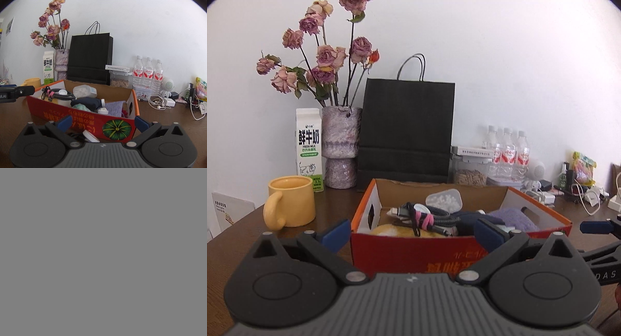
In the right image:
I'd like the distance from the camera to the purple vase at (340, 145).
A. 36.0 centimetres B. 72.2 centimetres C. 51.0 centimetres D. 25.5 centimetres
C.
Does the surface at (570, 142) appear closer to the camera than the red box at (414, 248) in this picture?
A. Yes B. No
B.
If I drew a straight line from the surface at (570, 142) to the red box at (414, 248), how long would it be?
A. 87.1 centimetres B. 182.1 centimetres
A.
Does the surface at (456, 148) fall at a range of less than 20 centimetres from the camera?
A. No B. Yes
A.
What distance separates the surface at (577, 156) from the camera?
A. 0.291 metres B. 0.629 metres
B.
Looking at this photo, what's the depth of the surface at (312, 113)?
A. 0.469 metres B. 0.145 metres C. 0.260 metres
A.
